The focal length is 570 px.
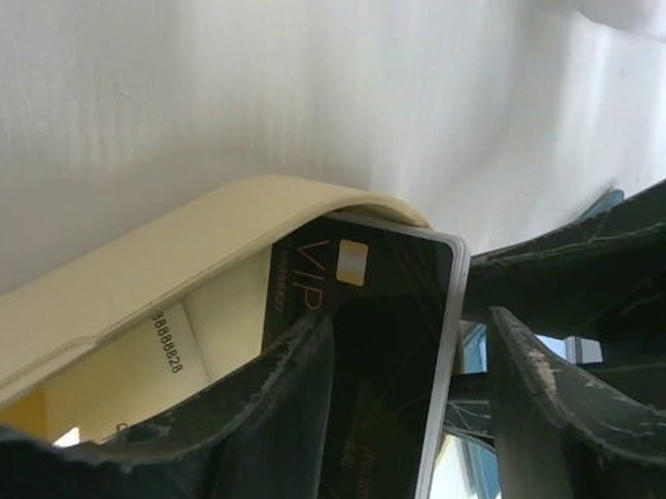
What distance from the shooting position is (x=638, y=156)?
0.319m

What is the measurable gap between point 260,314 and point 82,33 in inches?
3.10

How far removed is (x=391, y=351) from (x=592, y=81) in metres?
0.199

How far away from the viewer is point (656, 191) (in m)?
0.150

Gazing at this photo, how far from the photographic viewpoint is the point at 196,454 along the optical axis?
64mm

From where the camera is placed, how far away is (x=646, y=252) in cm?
14.7

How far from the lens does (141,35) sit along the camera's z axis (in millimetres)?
134

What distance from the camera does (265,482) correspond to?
3.29 inches

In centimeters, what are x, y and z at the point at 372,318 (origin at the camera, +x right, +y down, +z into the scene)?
(1.0, 1.7, 14.2)

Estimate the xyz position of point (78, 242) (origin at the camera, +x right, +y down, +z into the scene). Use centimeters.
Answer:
(-5.6, -0.1, 13.6)

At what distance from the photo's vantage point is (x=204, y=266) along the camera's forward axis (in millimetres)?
119

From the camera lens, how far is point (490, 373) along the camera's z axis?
0.434 ft

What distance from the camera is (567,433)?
0.069m

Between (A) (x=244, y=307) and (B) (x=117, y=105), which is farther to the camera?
(A) (x=244, y=307)

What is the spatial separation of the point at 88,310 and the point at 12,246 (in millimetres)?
27

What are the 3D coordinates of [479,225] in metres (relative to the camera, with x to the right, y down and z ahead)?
(0.061, -0.010, 0.232)

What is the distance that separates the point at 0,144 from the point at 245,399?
0.244 feet

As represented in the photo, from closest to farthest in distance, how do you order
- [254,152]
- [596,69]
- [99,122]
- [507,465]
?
[507,465] < [99,122] < [254,152] < [596,69]

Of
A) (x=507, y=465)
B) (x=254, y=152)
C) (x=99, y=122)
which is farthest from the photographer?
(x=254, y=152)

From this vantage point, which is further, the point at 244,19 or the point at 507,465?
the point at 244,19

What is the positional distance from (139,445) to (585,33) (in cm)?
25.8

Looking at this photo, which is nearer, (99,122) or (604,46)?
(99,122)

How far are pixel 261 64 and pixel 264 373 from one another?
0.087m
